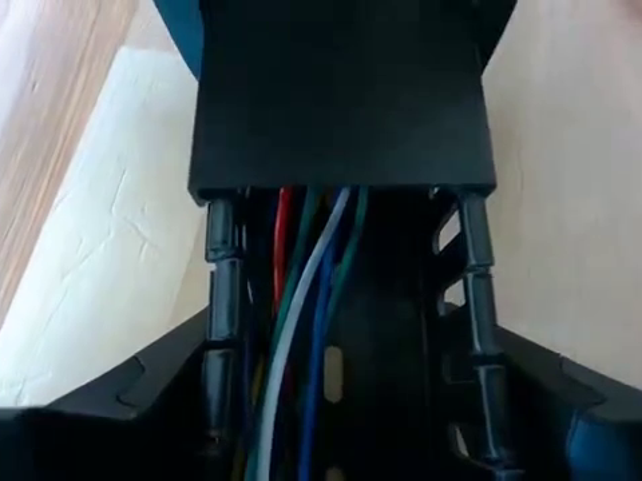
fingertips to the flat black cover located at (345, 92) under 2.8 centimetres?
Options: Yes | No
No

